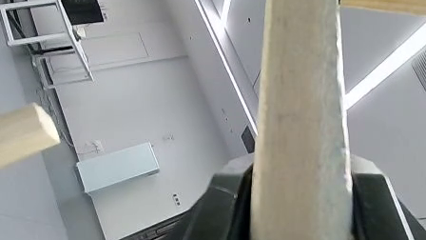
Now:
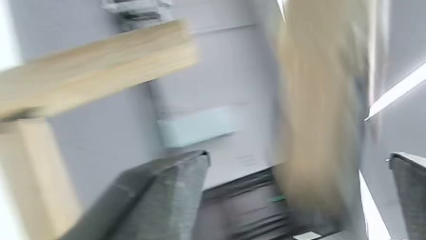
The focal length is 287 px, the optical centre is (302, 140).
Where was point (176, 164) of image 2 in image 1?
on the gripper
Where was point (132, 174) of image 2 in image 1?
on the gripper
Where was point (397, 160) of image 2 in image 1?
on the gripper
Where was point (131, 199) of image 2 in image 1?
on the gripper
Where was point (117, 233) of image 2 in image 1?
on the gripper
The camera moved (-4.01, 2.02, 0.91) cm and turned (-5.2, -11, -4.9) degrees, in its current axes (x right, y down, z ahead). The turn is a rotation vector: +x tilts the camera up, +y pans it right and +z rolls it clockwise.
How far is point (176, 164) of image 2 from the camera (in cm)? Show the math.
In image 1: it moves with the camera, so can't triangulate
Depth by eye: about 8.0 cm
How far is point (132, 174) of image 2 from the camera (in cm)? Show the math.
In image 1: it moves with the camera, so can't triangulate
Depth by eye: about 7.3 cm
